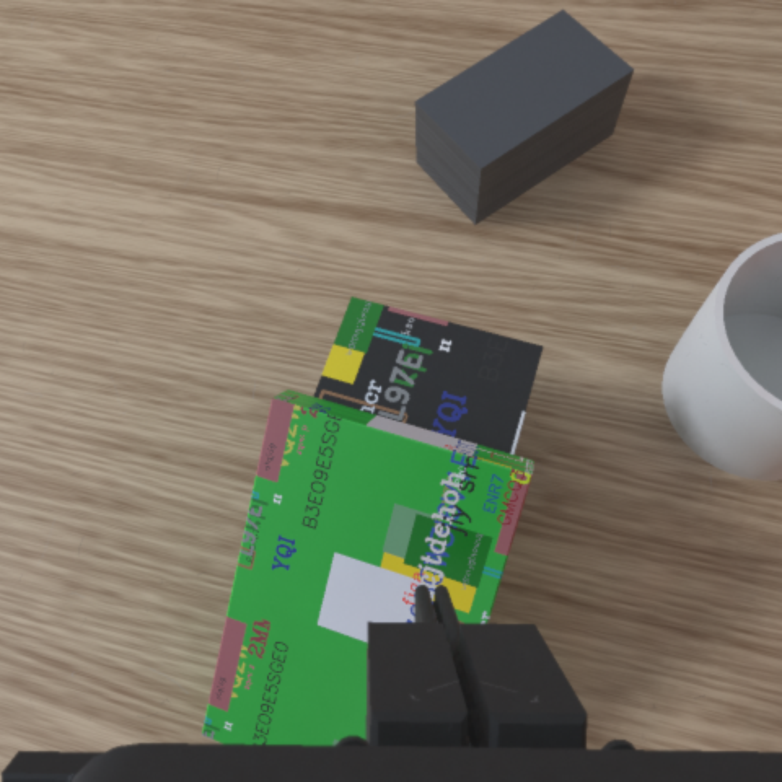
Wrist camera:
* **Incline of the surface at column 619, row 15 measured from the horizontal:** 0 deg
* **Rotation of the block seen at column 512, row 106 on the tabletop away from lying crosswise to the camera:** 36 deg
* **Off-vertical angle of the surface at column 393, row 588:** 57 deg
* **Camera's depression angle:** 68 deg
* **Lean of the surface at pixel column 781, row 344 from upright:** 90 deg
